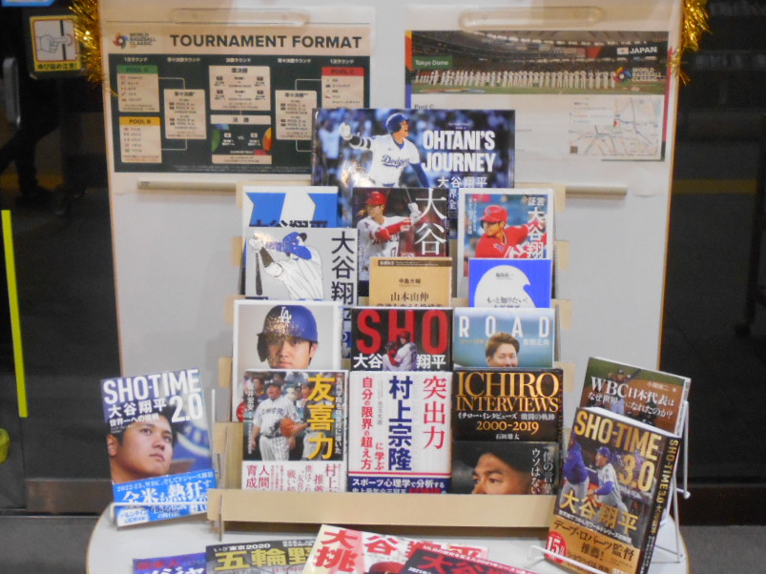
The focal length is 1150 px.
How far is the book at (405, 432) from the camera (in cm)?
143.2
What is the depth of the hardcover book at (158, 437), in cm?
148.6
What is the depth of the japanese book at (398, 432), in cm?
143.2
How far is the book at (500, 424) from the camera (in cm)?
143.3
